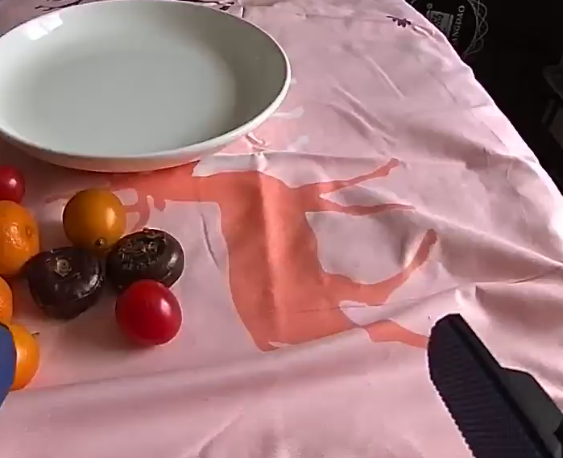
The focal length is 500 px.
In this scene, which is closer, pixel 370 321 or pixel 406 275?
pixel 370 321

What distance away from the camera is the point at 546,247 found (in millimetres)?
310

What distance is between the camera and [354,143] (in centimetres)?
37.0

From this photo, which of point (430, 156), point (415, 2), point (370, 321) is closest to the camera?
point (370, 321)

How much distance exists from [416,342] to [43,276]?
195mm

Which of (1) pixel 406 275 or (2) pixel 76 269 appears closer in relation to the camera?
(2) pixel 76 269

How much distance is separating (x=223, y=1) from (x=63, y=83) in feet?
0.826

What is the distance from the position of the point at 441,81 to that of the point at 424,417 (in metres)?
0.338

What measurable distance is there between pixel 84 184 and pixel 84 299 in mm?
99

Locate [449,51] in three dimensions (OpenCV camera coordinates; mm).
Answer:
(193, -194, 512)

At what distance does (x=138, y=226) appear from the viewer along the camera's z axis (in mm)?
287

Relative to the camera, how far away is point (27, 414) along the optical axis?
0.191m

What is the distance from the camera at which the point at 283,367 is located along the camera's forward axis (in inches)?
8.85

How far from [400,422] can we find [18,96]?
1.154 feet

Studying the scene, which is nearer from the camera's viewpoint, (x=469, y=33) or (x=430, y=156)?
(x=430, y=156)

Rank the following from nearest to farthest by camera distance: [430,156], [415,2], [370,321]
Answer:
[370,321] → [430,156] → [415,2]

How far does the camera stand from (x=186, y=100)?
375 millimetres

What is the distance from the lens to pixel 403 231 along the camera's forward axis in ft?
1.016

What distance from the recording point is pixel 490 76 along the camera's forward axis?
143.6 cm

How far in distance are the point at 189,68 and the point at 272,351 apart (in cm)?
27.6

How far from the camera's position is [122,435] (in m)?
0.193

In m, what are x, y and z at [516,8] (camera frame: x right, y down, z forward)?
(0.744, -0.648, 1.294)

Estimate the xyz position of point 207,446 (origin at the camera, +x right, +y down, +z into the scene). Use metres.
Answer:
(-0.029, 0.093, 0.196)
